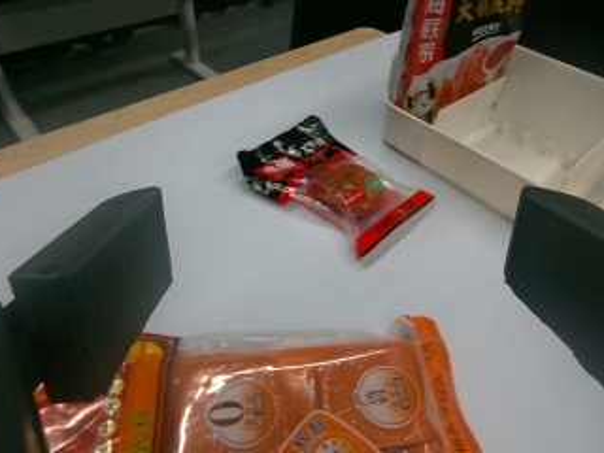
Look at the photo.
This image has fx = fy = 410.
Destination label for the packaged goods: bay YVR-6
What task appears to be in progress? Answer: The gripper appears to be sorting packaged food items into a divided container.
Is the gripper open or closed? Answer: It is open.
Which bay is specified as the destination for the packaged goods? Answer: Bay YVR-6
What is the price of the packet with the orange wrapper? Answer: The photo cannot show its price.
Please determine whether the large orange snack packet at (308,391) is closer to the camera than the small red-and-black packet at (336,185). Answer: yes
